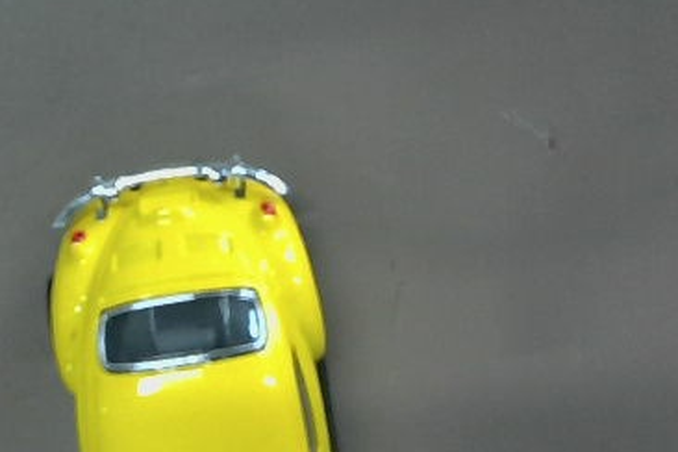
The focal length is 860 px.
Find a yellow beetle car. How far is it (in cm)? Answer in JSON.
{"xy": [188, 325], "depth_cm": 13.2}
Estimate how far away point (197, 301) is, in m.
0.13
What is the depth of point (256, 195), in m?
0.15
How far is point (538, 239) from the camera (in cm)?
16.4
